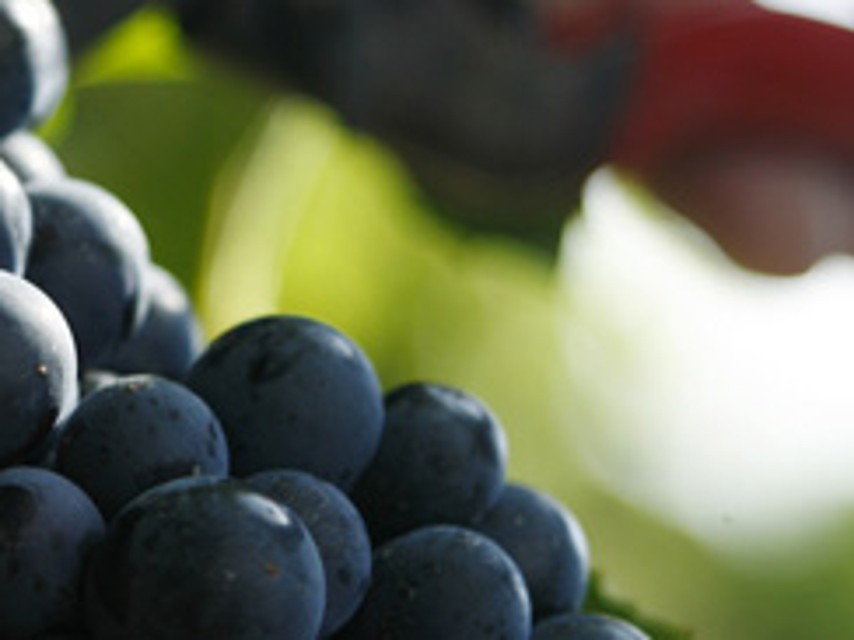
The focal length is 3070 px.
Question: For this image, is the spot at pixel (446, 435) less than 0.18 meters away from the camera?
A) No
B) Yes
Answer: A

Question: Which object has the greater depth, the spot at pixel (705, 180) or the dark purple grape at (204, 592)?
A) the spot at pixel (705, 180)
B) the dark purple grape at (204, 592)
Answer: A

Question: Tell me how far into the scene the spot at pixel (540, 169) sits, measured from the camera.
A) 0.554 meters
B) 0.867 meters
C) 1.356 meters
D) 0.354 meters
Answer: D

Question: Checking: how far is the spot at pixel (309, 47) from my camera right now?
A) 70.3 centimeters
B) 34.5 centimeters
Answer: B

